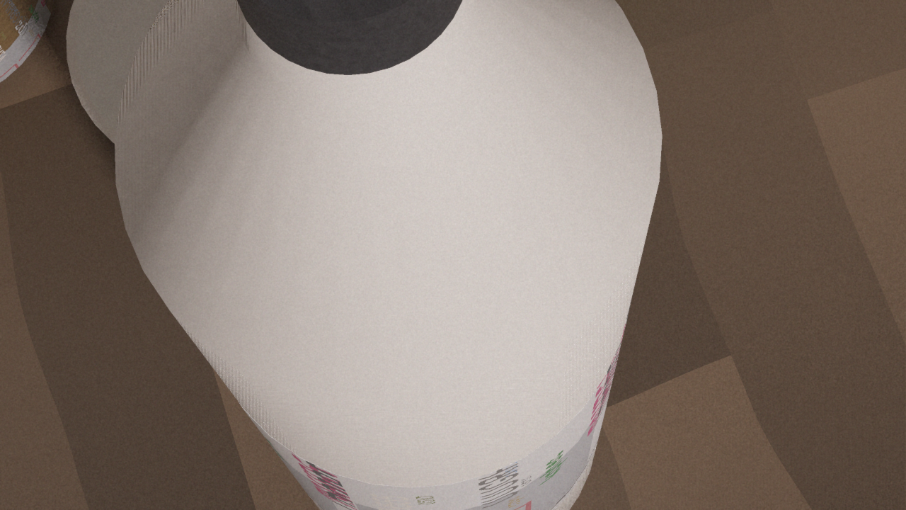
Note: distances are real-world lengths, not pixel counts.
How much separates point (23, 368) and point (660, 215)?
0.632 ft

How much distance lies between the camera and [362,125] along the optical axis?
22.7 cm

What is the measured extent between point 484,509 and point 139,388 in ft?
0.522

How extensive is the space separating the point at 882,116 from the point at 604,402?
0.180 m

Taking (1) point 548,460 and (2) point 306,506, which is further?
(2) point 306,506

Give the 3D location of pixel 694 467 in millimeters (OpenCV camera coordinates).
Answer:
(68, 60, 497)

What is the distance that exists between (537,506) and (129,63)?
200mm

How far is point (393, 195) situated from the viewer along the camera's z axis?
23.6cm

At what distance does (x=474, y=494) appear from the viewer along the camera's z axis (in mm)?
362

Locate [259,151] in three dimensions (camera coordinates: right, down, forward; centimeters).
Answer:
(-2.6, -1.4, 23.6)

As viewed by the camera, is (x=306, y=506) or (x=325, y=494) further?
(x=306, y=506)

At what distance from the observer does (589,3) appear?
0.884ft

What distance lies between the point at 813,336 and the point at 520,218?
0.904 feet

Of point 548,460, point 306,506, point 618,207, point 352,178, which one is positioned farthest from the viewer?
point 306,506

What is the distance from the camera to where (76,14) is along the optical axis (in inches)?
20.31

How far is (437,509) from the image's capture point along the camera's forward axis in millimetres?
372

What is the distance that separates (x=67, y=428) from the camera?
1.661ft

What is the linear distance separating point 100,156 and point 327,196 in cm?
30.7

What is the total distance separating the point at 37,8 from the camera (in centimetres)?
52.5

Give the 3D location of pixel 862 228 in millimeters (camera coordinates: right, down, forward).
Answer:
(121, -8, 515)

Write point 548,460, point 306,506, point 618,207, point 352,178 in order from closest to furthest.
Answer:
point 352,178 < point 618,207 < point 548,460 < point 306,506

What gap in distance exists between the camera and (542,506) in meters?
0.427

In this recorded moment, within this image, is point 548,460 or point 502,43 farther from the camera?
point 548,460
